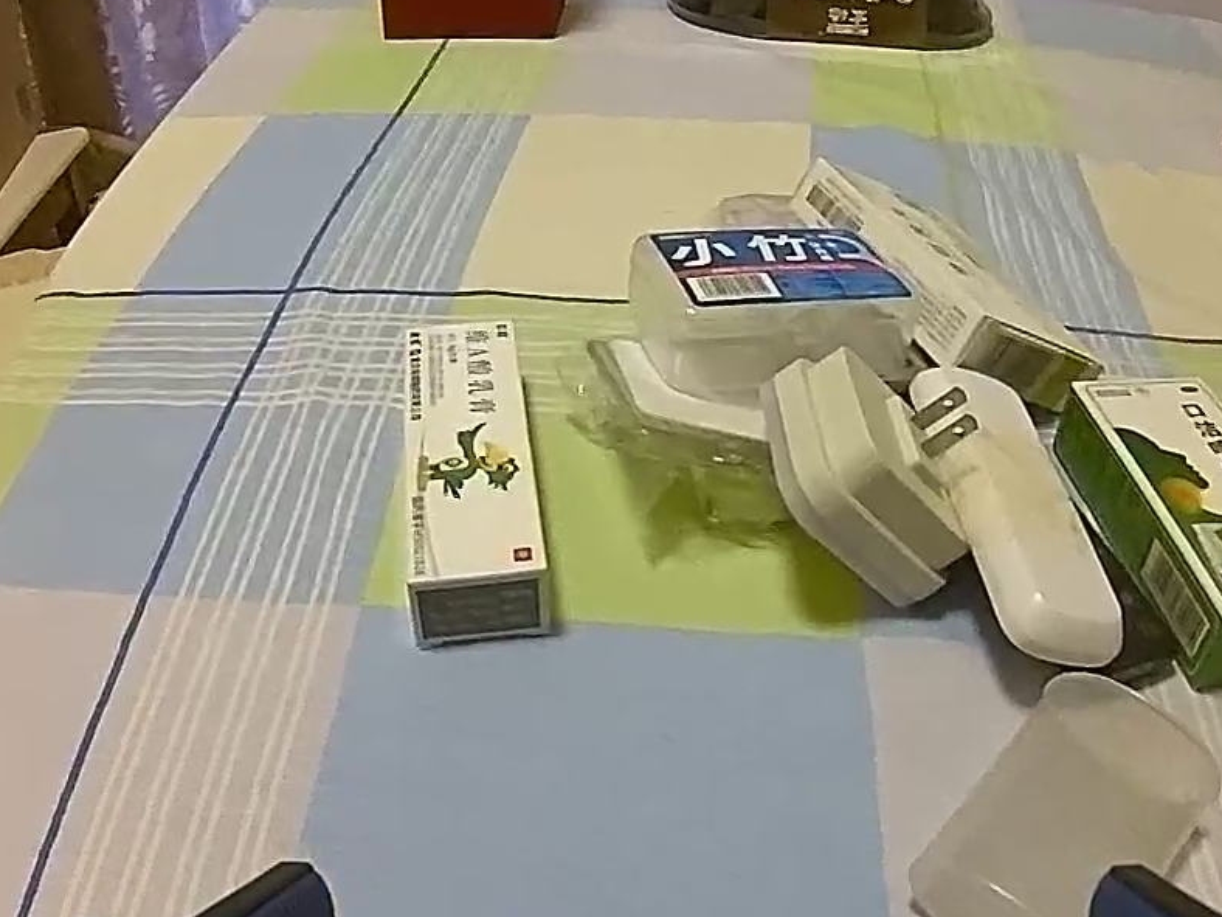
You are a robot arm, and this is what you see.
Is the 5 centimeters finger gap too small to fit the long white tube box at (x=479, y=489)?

no

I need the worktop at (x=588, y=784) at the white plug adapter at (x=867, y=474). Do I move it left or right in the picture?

right

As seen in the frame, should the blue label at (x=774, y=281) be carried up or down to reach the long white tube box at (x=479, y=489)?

down

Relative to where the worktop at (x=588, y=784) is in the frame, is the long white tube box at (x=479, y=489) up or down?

up

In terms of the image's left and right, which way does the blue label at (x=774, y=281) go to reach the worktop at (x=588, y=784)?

left

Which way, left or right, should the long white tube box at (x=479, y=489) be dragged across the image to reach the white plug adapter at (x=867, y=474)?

right

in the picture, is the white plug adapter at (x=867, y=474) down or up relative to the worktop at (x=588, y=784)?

up

